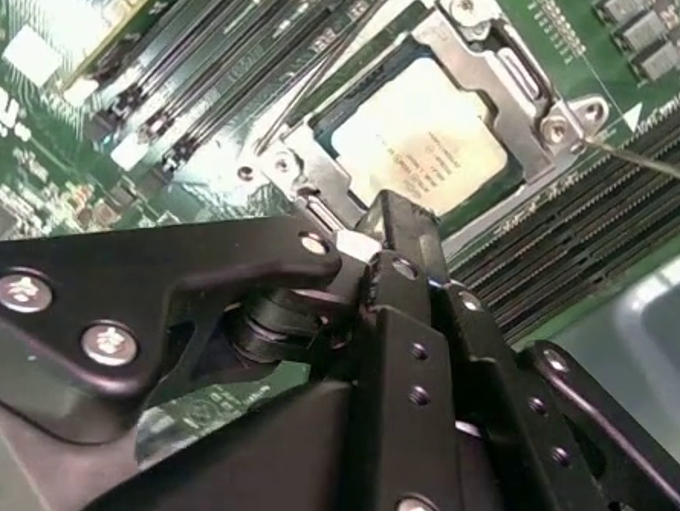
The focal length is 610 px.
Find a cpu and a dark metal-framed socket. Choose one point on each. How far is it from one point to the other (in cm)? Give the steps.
Cpu: pixel (419, 150), depth: about 18.4 cm
Dark metal-framed socket: pixel (480, 13), depth: about 17.0 cm
Offset in the image plane: about 4.0 cm
Depth offset = 18.4 - 17.0 = 1.4 cm
Distance = sqrt(offset in the image plane^2 + depth offset^2) = sqrt(4.0^2 + 1.4^2) = 4.2 cm
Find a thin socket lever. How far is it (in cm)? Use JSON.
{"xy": [679, 173], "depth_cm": 19.2}
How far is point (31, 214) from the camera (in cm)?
20.1
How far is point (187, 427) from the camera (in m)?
0.246
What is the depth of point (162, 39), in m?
0.172
